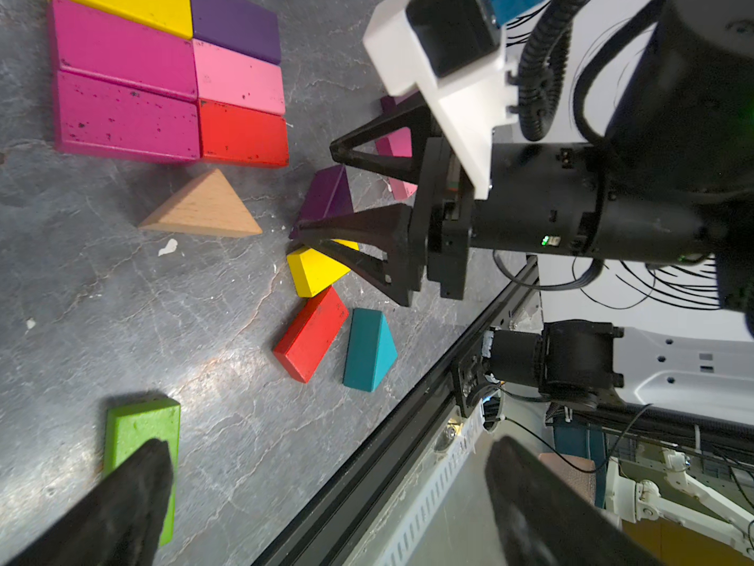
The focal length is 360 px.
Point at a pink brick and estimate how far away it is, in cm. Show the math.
Location: (240, 80)
Edges: (233, 104), (243, 54)
Size in pixels = sqrt((243 - 233)**2 + (104 - 54)**2) = 51 px
Physical size ~ 3.0 cm
Depth = focal length * physical size / size in pixels = 360 * 3.0 / 51 = 21.2 cm
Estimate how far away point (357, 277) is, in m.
0.303
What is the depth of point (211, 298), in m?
0.205
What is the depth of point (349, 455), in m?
0.286
